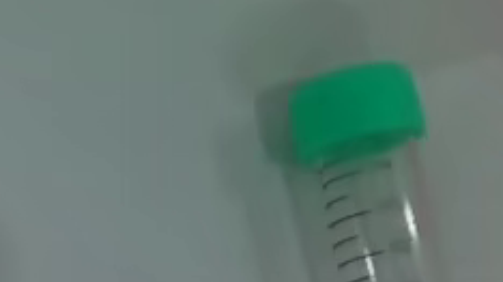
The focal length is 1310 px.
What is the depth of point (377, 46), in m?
0.219
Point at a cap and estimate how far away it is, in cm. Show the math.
Position in the image: (353, 113)
Opposite edges: (291, 126), (417, 98)
Size in the image = √((417 - 291)² + (126 - 98)²) = 129 px
Actual size ≈ 1.9 cm
Depth = focal length × actual size / size in the image = 1310 × 1.9 / 129 = 19.3 cm
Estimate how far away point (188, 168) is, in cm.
20.1
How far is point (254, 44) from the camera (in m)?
0.212
